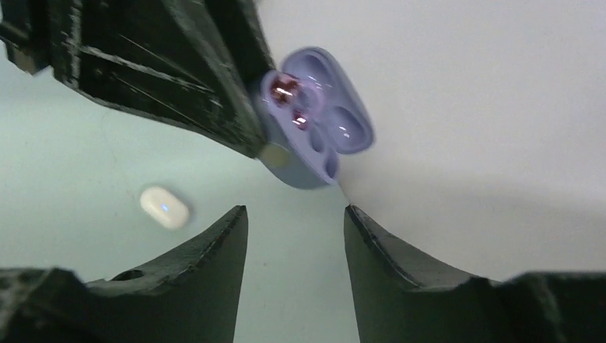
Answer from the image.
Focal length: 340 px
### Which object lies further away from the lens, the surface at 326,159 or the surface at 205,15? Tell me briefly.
Probably the surface at 326,159.

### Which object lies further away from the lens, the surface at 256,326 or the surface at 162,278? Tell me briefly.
Probably the surface at 256,326.

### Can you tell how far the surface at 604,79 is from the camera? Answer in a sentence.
It's 41.6 centimetres away.

